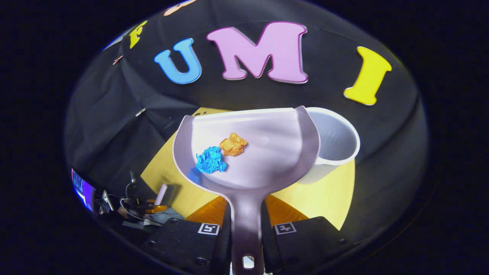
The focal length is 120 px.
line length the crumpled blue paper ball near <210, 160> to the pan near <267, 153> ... 83mm
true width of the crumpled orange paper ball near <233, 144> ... 40mm
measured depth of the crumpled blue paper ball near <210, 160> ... 169mm
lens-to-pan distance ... 172mm
